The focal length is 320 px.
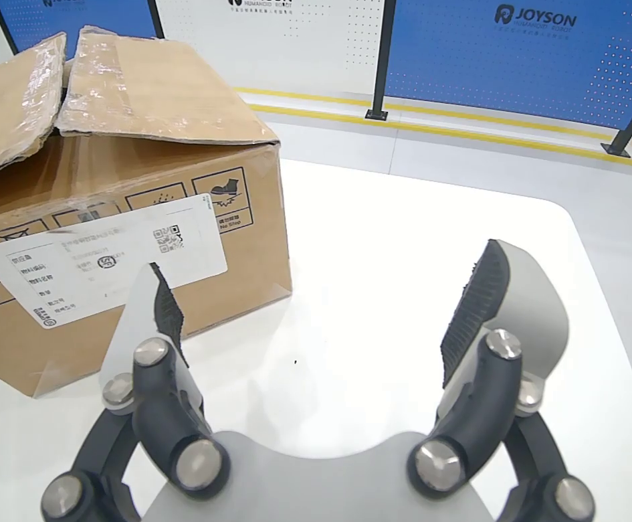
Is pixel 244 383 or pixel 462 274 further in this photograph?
pixel 462 274

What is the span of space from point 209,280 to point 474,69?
2097mm

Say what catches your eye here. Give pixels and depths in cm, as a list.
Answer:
- white paper shipping label [115, 259]: 21.1 cm

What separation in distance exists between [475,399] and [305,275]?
0.28 metres

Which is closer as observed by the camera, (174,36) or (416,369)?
(416,369)

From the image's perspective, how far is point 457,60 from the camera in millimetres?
1711

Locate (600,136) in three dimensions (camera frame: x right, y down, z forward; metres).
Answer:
(1.727, -0.737, 1.732)

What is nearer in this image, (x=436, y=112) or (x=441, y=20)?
(x=441, y=20)

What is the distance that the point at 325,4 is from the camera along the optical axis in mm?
1687

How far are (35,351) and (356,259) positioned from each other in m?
0.27

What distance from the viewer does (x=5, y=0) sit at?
2.04m

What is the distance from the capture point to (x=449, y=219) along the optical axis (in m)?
0.40

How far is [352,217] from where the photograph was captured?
398mm

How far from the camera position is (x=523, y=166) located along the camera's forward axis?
162.9cm

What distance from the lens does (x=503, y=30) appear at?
1.52 m

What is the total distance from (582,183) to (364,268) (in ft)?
6.04

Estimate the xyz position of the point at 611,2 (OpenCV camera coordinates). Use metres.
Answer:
(1.453, -1.259, 1.276)

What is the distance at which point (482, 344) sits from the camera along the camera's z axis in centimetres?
7.8
